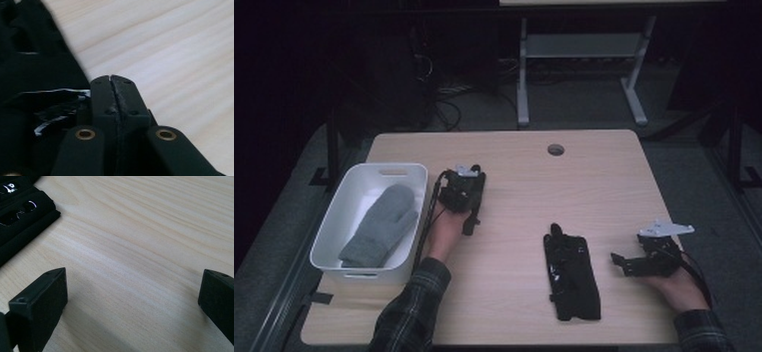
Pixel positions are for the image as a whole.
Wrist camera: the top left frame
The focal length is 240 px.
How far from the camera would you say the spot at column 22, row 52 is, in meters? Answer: approx. 0.12 meters
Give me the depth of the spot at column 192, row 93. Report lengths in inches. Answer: approx. 6 inches
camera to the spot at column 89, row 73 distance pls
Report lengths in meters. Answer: approx. 0.15 meters
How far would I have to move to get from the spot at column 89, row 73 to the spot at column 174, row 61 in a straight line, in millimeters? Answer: approx. 54 millimeters
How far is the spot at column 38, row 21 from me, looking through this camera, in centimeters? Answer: approx. 12 centimeters
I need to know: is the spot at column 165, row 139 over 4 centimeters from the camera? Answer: yes
